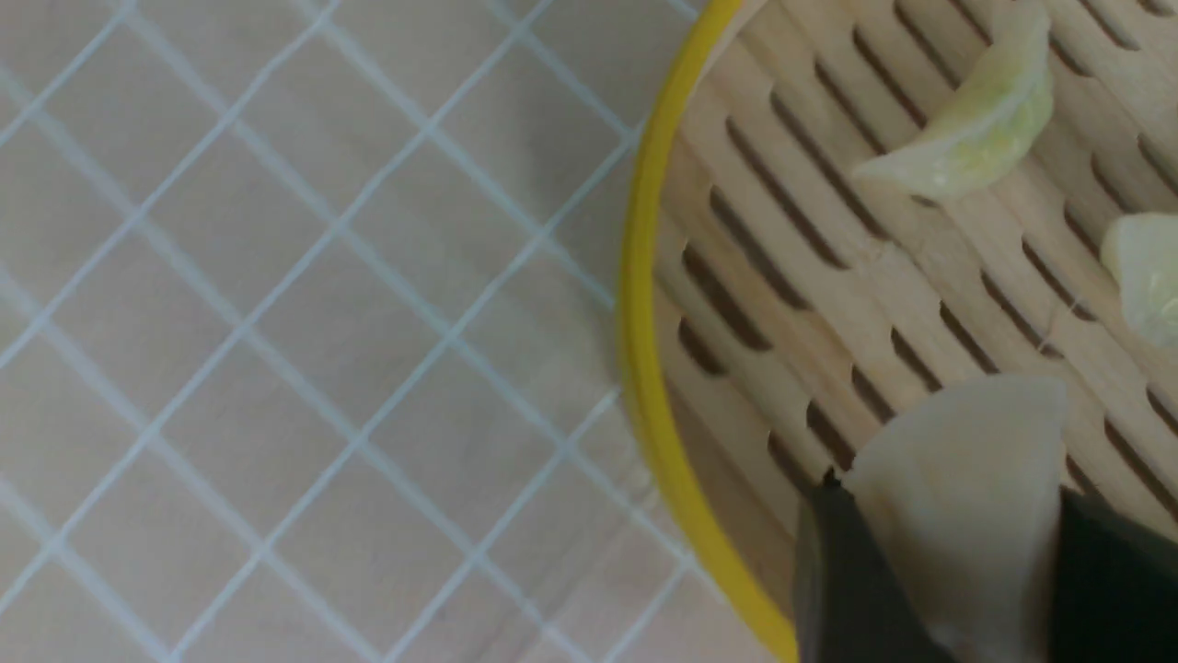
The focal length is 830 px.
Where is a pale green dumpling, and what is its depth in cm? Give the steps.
Pixel: (971, 145)
Endpoints: (913, 192), (1048, 38)
Span in the image = √((1048 - 913)² + (192 - 38)²) = 205 px
Real span ≈ 5.8 cm
Depth = focal length · real span / span in the image = 830 · 5.8 / 205 = 23.5 cm
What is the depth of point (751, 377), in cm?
23.3
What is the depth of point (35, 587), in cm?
25.6
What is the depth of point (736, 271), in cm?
23.5
